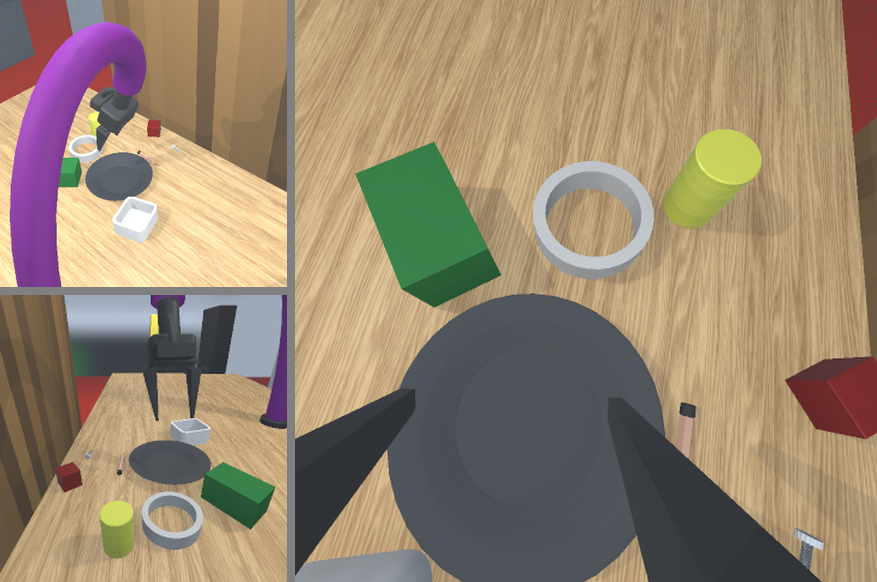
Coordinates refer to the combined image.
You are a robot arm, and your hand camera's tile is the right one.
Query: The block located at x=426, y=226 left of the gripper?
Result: yes
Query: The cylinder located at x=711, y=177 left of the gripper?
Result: no
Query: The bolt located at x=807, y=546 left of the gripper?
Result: no
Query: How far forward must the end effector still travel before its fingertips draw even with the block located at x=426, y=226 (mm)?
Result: Something like 105 millimetres.
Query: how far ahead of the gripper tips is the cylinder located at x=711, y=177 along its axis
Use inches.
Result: 4.3 inches more.
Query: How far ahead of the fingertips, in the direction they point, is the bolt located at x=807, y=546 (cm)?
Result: Roughly 7.0 centimetres.
